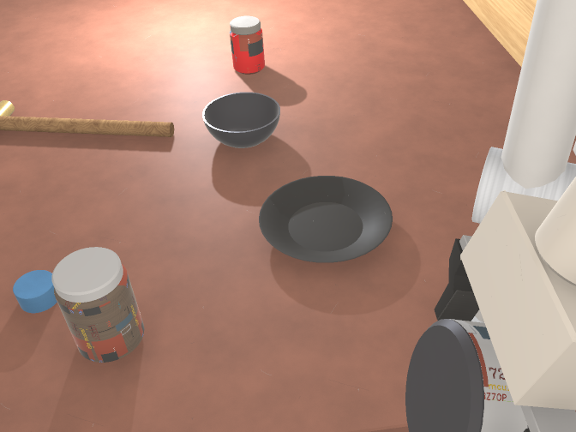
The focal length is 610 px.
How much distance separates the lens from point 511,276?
27.3 centimetres

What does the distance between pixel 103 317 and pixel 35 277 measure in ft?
0.569

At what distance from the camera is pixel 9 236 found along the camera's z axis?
0.862 meters

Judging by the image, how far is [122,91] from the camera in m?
1.168

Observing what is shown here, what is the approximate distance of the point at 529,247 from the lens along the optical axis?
26.4 cm

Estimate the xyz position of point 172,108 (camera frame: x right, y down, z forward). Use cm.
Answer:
(-21.0, -19.6, 111.1)

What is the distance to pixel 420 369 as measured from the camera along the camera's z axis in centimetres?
35.4

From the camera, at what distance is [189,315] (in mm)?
735

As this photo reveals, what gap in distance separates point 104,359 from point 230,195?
0.322m

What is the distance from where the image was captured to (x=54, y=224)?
877 mm

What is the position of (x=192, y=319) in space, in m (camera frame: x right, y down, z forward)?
(-0.114, 0.124, 0.731)

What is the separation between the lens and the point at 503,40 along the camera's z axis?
4.073 ft

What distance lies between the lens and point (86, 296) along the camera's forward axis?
0.616 m

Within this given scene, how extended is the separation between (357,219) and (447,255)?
0.134 m

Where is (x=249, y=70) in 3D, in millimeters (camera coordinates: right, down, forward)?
(-76, -284, 1186)
